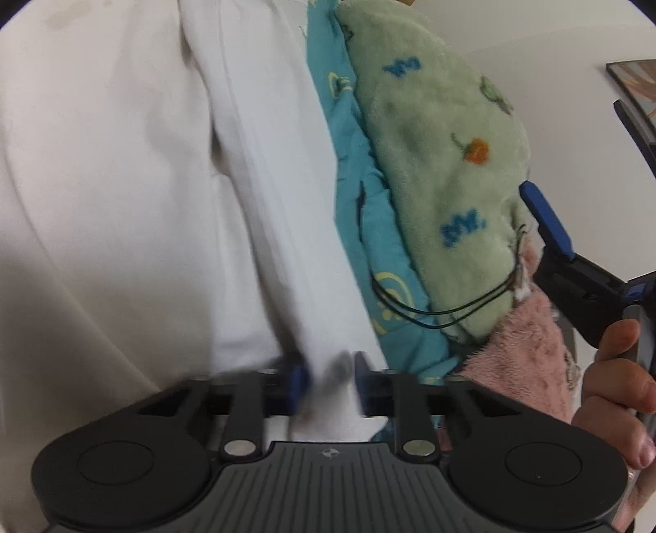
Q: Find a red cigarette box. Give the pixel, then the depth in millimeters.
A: Red cigarette box not visible.
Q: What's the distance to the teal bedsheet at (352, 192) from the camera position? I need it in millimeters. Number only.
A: 312
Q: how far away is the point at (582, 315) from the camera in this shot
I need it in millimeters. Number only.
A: 159
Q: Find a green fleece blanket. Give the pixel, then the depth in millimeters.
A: (443, 172), 343 mm
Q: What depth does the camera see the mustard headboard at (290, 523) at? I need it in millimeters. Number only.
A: Mustard headboard not visible.
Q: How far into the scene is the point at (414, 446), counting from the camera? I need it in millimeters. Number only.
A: 60
